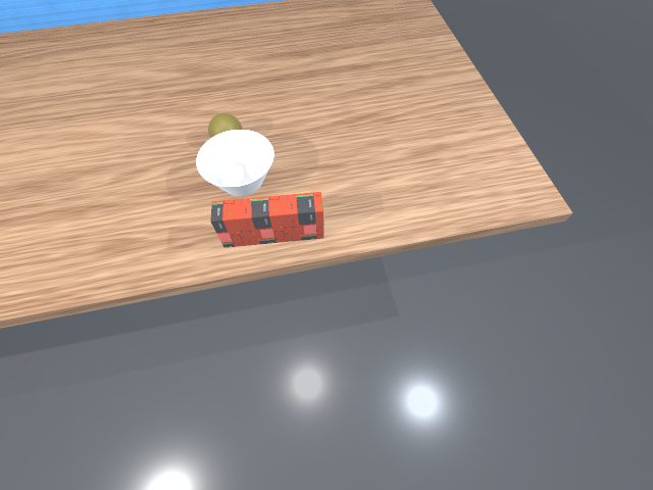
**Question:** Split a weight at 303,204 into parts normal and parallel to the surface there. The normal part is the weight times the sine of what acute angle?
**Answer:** Roughly 90°.

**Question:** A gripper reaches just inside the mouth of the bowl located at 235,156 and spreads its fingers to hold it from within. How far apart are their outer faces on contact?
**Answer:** Roughly 13.3 cm.

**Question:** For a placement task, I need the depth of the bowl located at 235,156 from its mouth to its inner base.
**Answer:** Roughly 6.2 cm.

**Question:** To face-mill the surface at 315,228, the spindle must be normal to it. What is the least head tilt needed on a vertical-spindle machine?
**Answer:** Roughly 90°.

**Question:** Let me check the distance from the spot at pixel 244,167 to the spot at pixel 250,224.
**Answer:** Roughly 18.9 cm.

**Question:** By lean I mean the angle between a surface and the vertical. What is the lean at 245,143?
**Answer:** Roughly 25°.

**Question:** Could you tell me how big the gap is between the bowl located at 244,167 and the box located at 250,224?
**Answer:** Roughly 4.0 cm.

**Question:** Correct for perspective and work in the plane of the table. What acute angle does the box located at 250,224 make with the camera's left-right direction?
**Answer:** Roughly 6°.

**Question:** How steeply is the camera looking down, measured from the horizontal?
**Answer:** Roughly 60°.

